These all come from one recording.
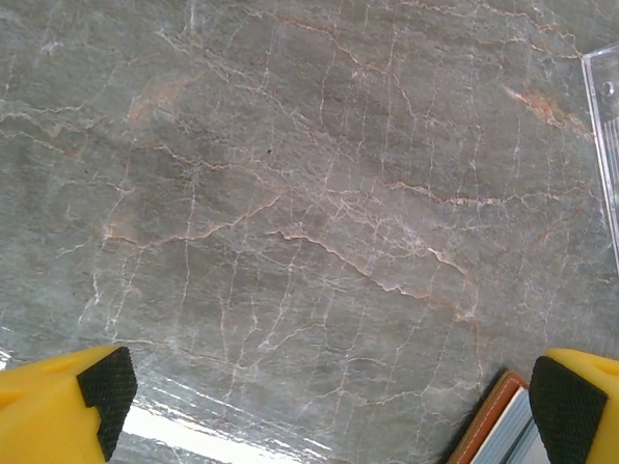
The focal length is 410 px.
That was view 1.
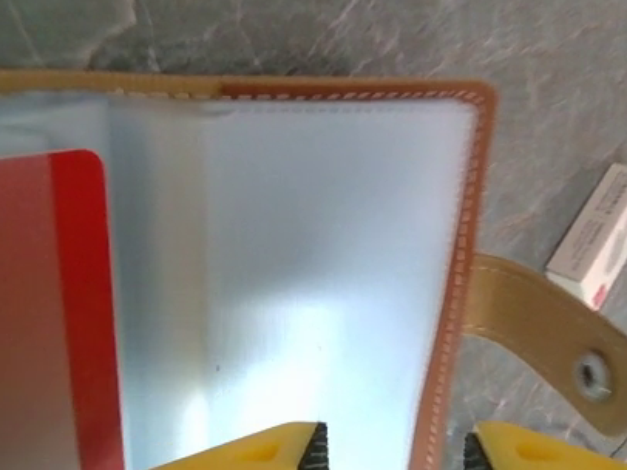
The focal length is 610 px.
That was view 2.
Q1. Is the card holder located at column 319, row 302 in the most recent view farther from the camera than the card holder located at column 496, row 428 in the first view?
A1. No.

